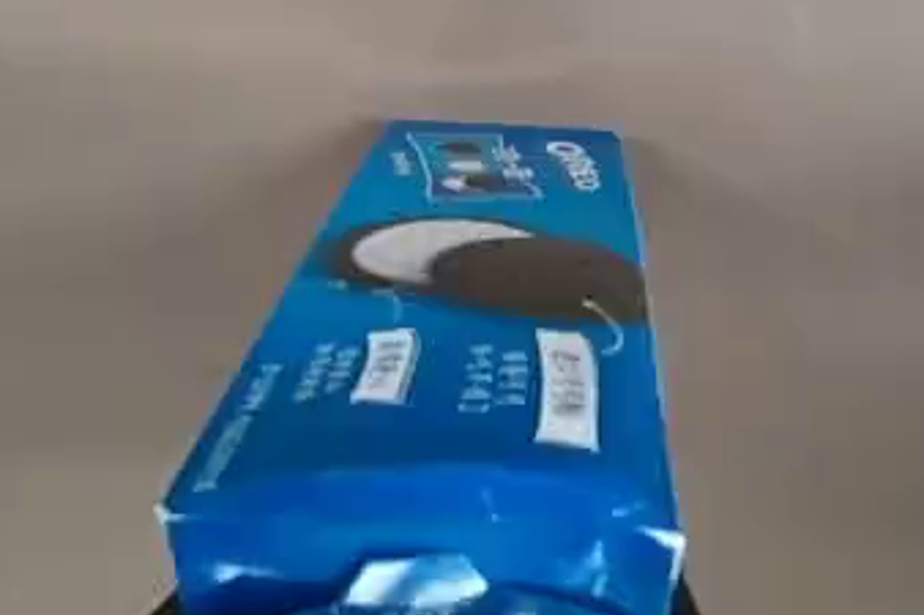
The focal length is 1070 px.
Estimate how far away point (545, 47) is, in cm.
28.9
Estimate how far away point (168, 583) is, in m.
0.31
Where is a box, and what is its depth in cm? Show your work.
Pixel: (422, 520)
Edges: (174, 483), (674, 497)
Size in the image = sqrt((674 - 174)^2 + (497 - 483)^2) = 500 px
Actual size ≈ 5.2 cm
Distance from the camera = focal length * actual size / size in the image = 1070 * 5.2 / 500 = 11.1 cm
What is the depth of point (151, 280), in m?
0.29
